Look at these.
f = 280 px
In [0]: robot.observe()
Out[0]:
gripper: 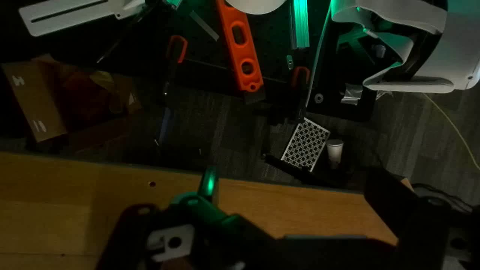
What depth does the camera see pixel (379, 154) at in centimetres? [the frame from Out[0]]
Pixel (379, 154) sits 171.5 centimetres from the camera.
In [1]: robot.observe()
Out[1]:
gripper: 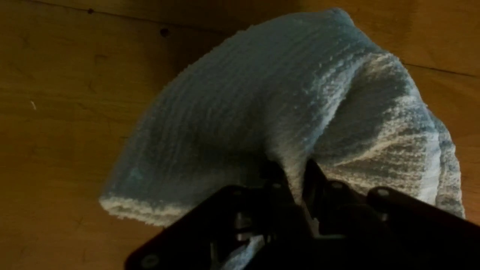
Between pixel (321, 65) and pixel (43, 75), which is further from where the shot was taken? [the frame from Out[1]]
Between pixel (43, 75) and pixel (321, 65), the object deeper in the scene is pixel (43, 75).
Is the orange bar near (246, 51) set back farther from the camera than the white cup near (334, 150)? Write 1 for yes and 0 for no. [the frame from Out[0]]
0
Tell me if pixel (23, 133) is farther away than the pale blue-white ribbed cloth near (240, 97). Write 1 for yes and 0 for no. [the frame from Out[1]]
1
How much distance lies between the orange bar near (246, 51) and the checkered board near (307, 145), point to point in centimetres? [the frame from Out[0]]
The estimated distance from the checkered board near (307, 145) to the orange bar near (246, 51) is 116.7 centimetres.
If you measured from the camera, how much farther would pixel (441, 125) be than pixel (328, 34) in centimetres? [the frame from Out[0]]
The depth gap between pixel (328, 34) and the farther pixel (441, 125) is 128.0 centimetres.
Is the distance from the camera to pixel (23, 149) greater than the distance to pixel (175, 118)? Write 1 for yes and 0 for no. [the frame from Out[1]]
1
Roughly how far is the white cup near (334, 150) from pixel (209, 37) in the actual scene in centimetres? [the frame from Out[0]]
The actual distance between the white cup near (334, 150) and pixel (209, 37) is close to 124.0 centimetres.
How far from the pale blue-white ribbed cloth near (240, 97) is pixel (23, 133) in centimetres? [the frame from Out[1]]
The distance separating pixel (23, 133) and the pale blue-white ribbed cloth near (240, 97) is roughly 23.8 centimetres.
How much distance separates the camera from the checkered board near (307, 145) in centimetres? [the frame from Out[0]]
From the look of it, the checkered board near (307, 145) is 155.3 centimetres from the camera.
